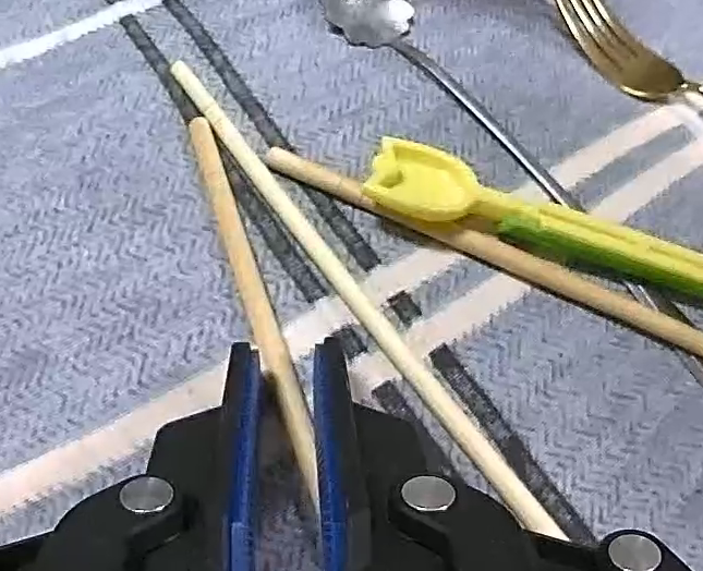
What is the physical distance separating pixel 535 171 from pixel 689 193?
48 millimetres

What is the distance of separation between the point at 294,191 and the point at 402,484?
0.090 meters

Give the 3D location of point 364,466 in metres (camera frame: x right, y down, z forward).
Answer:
(0.002, 0.025, 0.090)

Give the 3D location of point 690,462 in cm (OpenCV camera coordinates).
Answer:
(7.6, 4.1, 13.4)

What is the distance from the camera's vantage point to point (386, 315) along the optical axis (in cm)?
14.4

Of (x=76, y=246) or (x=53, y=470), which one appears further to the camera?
(x=76, y=246)

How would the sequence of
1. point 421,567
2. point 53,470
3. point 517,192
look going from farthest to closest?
point 517,192 → point 53,470 → point 421,567

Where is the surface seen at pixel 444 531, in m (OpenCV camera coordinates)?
(0.011, 0.029, 0.076)

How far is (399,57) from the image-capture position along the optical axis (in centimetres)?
18.4

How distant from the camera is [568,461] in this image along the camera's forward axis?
13.2 centimetres

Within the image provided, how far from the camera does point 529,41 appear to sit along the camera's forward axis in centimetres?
19.5

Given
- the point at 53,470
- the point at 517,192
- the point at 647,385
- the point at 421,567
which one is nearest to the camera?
the point at 421,567

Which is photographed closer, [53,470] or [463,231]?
[53,470]

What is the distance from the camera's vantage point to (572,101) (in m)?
0.184

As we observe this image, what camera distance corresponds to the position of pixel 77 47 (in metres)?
0.173

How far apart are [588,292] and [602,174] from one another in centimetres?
4.0

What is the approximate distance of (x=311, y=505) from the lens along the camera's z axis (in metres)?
0.123

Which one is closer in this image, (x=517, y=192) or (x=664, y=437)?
(x=664, y=437)

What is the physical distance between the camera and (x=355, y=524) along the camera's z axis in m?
0.080

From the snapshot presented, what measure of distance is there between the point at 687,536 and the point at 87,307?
13.9cm

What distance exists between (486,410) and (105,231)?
0.304 feet

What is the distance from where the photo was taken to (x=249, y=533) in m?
0.079

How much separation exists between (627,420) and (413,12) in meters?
0.132
